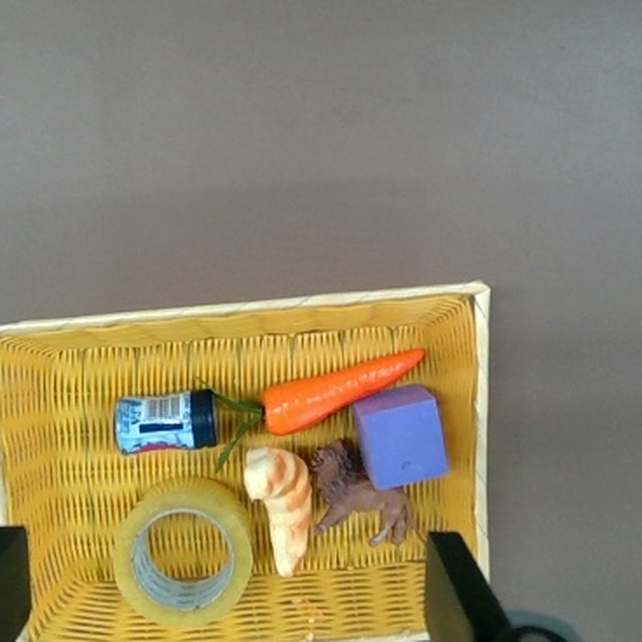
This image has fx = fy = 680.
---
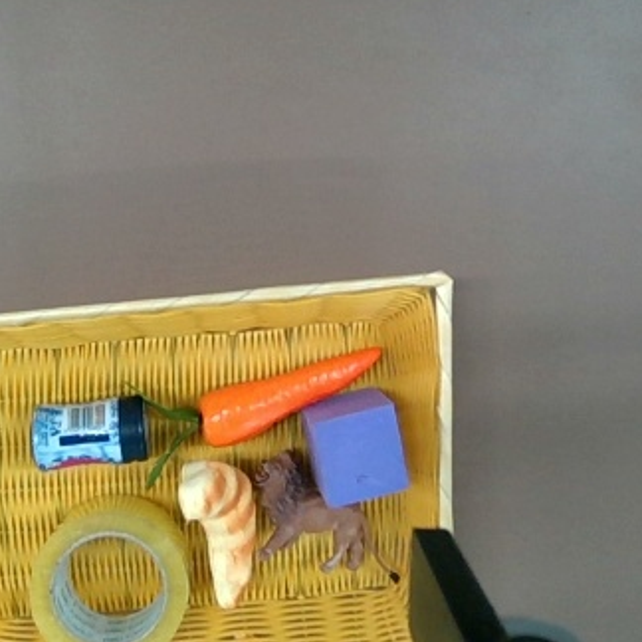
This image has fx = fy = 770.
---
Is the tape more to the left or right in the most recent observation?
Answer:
left
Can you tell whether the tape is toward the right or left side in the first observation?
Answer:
left
